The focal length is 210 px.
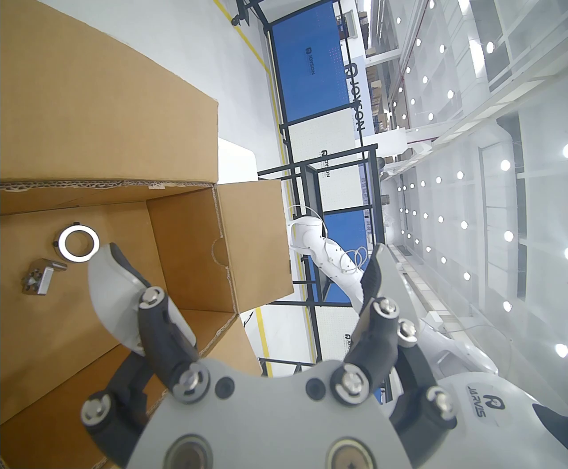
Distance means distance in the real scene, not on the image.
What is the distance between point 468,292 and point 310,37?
5479 mm

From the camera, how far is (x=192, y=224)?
1.192 feet

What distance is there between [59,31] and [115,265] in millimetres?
189

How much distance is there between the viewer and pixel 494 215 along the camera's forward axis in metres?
3.537

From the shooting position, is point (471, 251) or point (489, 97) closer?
point (489, 97)

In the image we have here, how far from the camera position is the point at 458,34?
9.899 feet

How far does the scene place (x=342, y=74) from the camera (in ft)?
8.693

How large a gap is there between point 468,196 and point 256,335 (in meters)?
4.864

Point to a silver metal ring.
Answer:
(63,244)

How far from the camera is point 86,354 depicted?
0.276 m

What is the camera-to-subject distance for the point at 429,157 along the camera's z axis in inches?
193.89

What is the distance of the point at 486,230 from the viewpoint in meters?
3.734

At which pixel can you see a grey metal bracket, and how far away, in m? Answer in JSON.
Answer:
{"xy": [42, 277], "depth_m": 0.223}

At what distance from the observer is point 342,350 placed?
10.964 feet

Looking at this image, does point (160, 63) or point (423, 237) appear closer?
point (160, 63)

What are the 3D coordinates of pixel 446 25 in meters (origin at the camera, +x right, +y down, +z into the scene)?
(2.969, -3.603, 3.152)

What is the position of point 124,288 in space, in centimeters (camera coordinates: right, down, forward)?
(-5.4, 1.8, 7.6)

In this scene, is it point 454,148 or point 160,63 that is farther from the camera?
point 454,148

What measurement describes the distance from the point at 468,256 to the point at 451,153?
218.2 cm
